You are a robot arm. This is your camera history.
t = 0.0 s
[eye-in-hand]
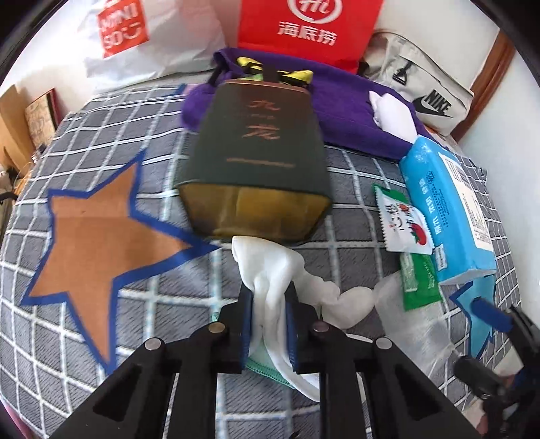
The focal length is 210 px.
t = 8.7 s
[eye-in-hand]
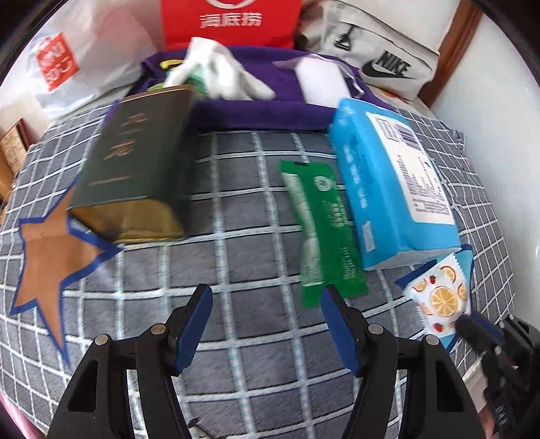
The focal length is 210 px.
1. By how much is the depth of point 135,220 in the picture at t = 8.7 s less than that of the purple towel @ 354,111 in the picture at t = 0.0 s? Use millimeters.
151 mm
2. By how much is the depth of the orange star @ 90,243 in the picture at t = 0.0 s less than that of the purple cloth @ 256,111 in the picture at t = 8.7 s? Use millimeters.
66 mm
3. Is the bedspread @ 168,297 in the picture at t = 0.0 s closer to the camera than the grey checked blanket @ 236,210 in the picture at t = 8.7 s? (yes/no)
yes
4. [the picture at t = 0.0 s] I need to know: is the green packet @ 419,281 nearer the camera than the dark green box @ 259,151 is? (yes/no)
no
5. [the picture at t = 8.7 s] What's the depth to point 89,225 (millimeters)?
107 mm
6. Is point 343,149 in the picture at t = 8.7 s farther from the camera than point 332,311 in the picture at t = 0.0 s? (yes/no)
yes
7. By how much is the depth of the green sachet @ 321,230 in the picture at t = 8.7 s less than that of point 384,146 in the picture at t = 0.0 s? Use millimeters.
38 mm
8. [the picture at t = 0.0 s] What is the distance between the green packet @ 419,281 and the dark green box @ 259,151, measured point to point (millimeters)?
154 mm
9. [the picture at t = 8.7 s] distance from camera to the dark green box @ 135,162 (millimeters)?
100 mm
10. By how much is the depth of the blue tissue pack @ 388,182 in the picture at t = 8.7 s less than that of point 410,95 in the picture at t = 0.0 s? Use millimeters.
176 mm
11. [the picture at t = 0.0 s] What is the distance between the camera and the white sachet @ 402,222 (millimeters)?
156 mm
